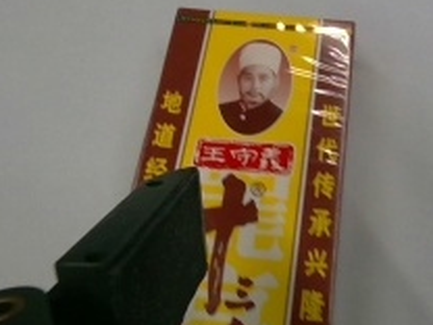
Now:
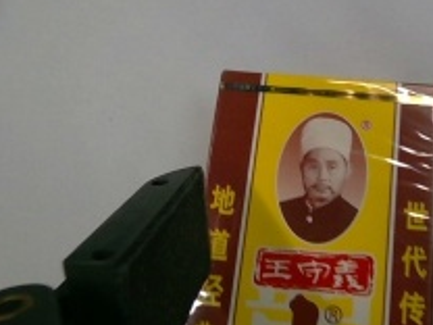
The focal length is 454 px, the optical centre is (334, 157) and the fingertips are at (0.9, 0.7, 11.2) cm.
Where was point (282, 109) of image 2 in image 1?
[225, 36]
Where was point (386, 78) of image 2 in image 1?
[311, 16]
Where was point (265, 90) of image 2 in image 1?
[212, 22]
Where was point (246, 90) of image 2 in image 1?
[197, 22]
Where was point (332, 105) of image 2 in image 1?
[266, 34]
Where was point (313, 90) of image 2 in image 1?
[251, 23]
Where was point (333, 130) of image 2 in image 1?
[266, 52]
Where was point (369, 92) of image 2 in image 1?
[297, 25]
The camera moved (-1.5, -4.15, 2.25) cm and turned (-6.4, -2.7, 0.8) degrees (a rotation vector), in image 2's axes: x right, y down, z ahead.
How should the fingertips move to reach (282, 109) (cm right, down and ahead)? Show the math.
In image 1: (225, 36)
Lens distortion: small
With the camera's turn undone = (225, 36) rotated by (6.4, 2.7, -0.8) degrees = (242, -17)
Shift in y = -17 - 109 = -126 px
Pixels from centre = -17 - 157 = -174 px
Depth = (focal length * move down - pixels from centre * move ahead) / shift = (454 * (-4.15) - (-174) * 2.25) / (-126) = (-1884.1 - (-391.5)) / (-126) = -1492.6 / (-126) = 11.8 cm
Right of the camera = (x - centre x) * depth / focal length = (282 - 334) * 11.8 / 454 = -1.4 cm
Down from the camera = (y - centre y) * depth / focal length = (109 - 157) * 11.8 / 454 = -1.2 cm
Offset = (right, down, depth) - fingertips = (-1.4, -1.2, 11.8) - (0.9, 0.7, 11.2) = (-2.3, -1.9, 0.6) cm
Between the fingers? maybe
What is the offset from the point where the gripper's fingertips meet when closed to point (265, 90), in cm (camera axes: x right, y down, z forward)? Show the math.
In image 1: (212, 22)
Lens distortion: small
With the camera's turn undone = (212, 22) rotated by (6.4, 2.7, -0.8) degrees = (228, -32)
Shift in y = -32 - 90 = -122 px
Pixels from centre = -32 - 157 = -189 px
Depth = (focal length * move down - pixels from centre * move ahead) / shift = (454 * (-4.15) - (-189) * 2.25) / (-122) = (-1884.1 - (-425.25)) / (-122) = -1458.85 / (-122) = 12.0 cm
Right of the camera = (x - centre x) * depth / focal length = (265 - 334) * 12.0 / 454 = -1.8 cm
Down from the camera = (y - centre y) * depth / focal length = (90 - 157) * 12.0 / 454 = -1.8 cm
Offset = (right, down, depth) - fingertips = (-1.8, -1.8, 12.0) - (0.9, 0.7, 11.2) = (-2.7, -2.5, 0.8) cm
Between the fingers? no
